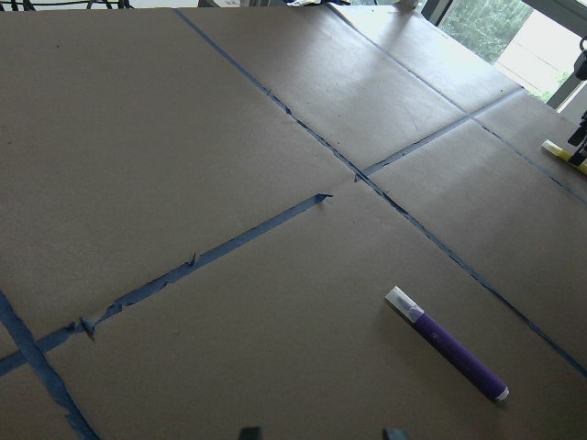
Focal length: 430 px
Looking at this photo, what's the depth of the point at (x=2, y=35)? Answer in a sentence. The estimated depth of the point at (x=2, y=35) from the camera is 45.9 cm.
Say whether the point at (x=407, y=74) is located less than 60 cm from the camera that shot this. Yes or no? No.
How far back from the lens is the point at (x=235, y=87)? Answer in a sentence. From the viewpoint of this photo, the point at (x=235, y=87) is 56.7 cm away.
How distant is the point at (x=22, y=70) from the point at (x=417, y=60)? Answer in a sentence. From the point at (x=417, y=60) to the point at (x=22, y=70) it is 75.5 cm.
Which of these two is further from the camera: the point at (x=144, y=24), the point at (x=169, y=301)? Answer in a sentence. Of the point at (x=144, y=24) and the point at (x=169, y=301), the more remote from the camera is the point at (x=144, y=24).
what is distance of the point at (x=22, y=70) to the camera
Answer in a sentence. From the viewpoint of this photo, the point at (x=22, y=70) is 43.4 cm away.
Give me the range from the camera to the point at (x=417, y=60). Answer in a sentence. The distance from the camera to the point at (x=417, y=60) comes out to 91.9 cm.
Q: distance between the point at (x=169, y=301) and the point at (x=2, y=35)? Answer in a sentence. Between the point at (x=169, y=301) and the point at (x=2, y=35), the distance is 36.9 cm.
